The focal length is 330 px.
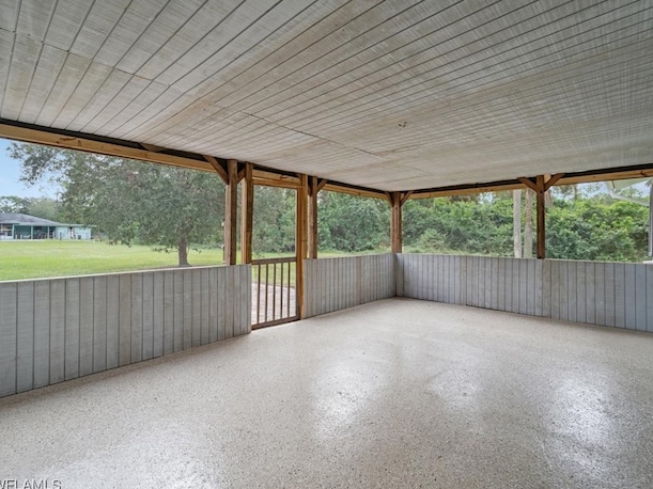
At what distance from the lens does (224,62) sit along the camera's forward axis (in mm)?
1941

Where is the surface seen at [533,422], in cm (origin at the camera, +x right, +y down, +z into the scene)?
(152, 131, 245)

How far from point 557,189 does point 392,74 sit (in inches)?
413

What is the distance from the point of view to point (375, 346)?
163 inches

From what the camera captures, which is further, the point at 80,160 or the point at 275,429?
the point at 80,160

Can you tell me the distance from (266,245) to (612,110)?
4182mm

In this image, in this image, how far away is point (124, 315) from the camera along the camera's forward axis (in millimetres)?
3457

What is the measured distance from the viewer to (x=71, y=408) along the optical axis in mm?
2545

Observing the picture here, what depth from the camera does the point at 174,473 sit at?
6.04ft

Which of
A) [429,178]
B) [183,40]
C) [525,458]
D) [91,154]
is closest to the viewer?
[183,40]

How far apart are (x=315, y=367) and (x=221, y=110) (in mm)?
2605

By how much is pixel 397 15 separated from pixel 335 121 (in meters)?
1.45

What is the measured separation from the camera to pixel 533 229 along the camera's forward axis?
1065 cm

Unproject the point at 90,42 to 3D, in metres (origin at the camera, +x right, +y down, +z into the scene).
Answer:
(-1.25, -1.07, 1.72)

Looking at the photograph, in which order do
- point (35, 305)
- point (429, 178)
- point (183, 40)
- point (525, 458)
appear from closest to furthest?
1. point (183, 40)
2. point (525, 458)
3. point (35, 305)
4. point (429, 178)

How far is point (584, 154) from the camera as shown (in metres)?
4.13

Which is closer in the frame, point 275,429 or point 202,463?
point 202,463

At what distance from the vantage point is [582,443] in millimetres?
2190

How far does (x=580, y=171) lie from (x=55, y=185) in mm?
7007

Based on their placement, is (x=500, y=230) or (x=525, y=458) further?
(x=500, y=230)

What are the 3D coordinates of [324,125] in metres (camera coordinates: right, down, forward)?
(-0.02, -1.11, 3.07)

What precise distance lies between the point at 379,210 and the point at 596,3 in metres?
6.47

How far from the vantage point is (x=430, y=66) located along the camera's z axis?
201cm
